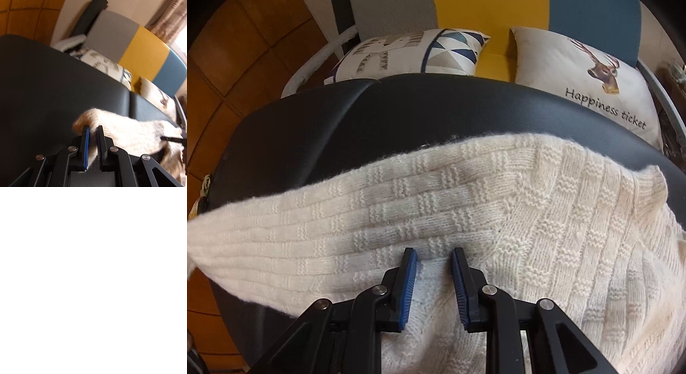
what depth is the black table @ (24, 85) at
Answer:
Around 26.4 centimeters
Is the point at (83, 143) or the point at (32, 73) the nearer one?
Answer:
The point at (83, 143)
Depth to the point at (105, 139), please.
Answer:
Around 9.7 centimeters
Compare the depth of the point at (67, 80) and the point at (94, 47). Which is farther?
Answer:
The point at (94, 47)
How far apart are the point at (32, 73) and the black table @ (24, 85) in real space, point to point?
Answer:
Around 6.4 centimeters
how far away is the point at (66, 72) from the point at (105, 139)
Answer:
Around 33.6 centimeters
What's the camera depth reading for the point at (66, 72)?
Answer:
Around 38.7 centimeters
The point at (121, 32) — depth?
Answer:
Around 81.7 centimeters
